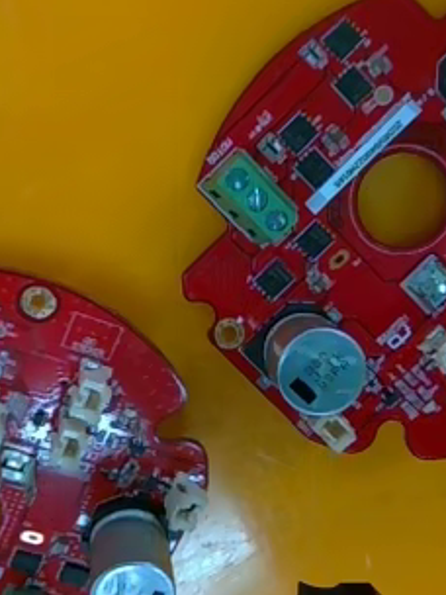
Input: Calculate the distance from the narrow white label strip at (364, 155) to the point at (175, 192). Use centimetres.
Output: About 3.7 cm
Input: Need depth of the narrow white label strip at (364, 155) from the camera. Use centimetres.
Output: About 15.0 cm
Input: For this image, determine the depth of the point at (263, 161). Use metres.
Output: About 0.147 m
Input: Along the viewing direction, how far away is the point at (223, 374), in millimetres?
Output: About 163 mm
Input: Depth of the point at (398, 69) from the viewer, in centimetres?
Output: About 14.8 cm
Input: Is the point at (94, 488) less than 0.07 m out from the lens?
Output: Nope
